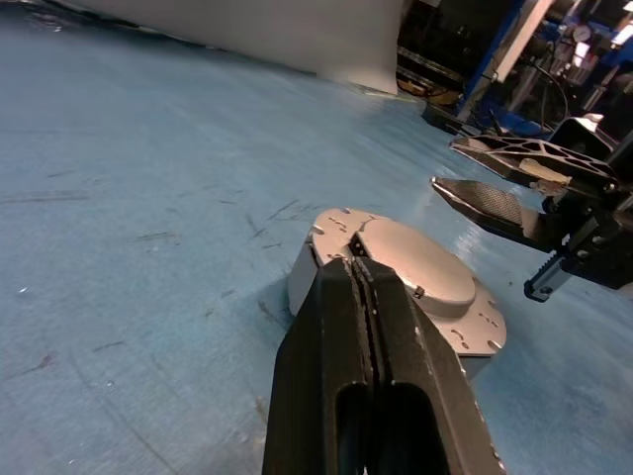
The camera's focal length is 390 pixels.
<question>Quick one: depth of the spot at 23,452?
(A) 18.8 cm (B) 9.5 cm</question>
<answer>(B) 9.5 cm</answer>
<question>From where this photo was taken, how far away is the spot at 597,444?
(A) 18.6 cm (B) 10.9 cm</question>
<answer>(A) 18.6 cm</answer>
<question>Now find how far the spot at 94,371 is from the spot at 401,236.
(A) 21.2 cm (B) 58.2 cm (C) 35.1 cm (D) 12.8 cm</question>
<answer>(D) 12.8 cm</answer>
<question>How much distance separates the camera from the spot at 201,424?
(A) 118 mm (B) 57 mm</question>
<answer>(A) 118 mm</answer>
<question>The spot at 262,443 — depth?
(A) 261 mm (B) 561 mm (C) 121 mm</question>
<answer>(C) 121 mm</answer>
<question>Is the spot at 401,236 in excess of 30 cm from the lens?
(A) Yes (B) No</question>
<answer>(B) No</answer>
